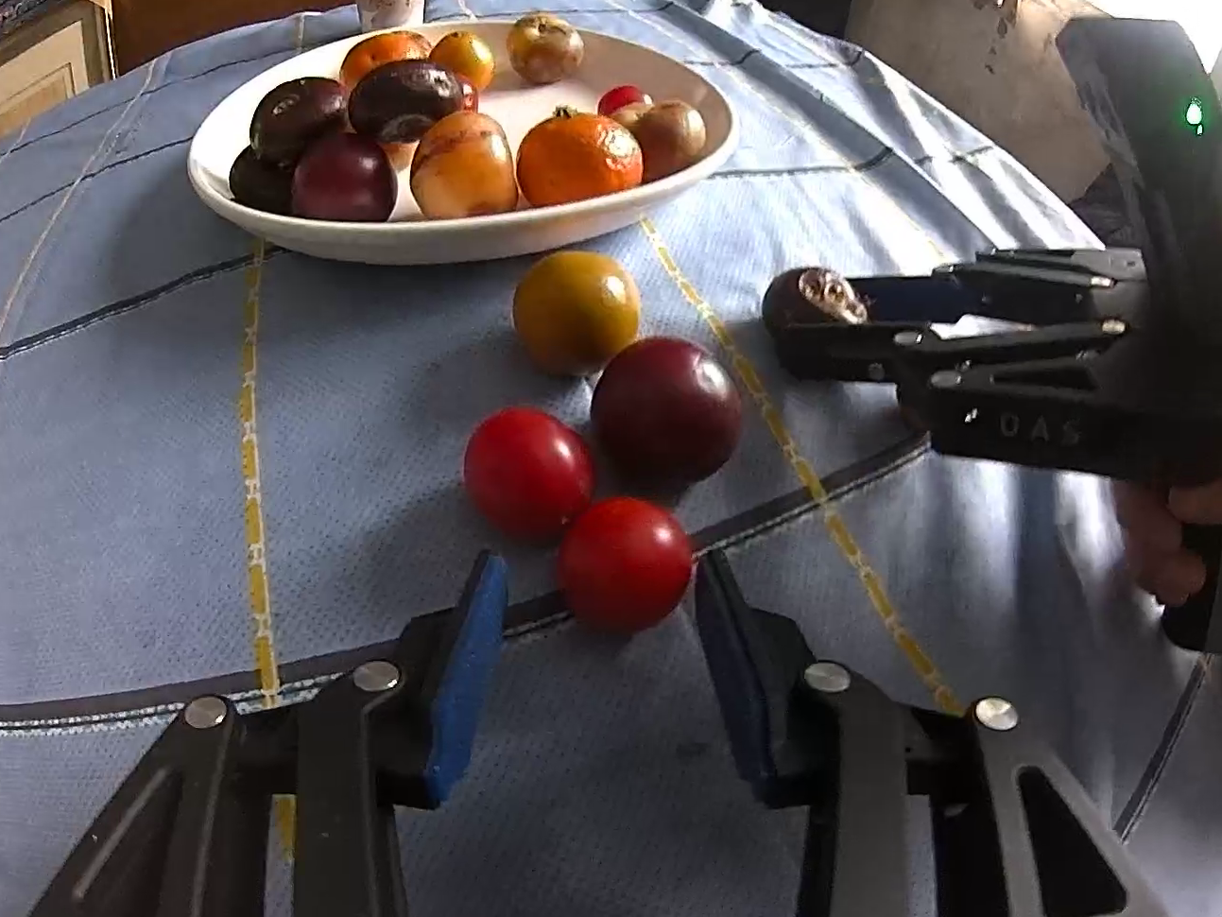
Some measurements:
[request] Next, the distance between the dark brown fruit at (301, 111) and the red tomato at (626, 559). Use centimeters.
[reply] about 19.4 cm
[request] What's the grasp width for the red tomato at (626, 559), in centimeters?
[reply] about 2.8 cm
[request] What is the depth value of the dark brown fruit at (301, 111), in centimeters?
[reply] about 17.3 cm
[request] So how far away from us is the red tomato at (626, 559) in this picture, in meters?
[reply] about 0.117 m
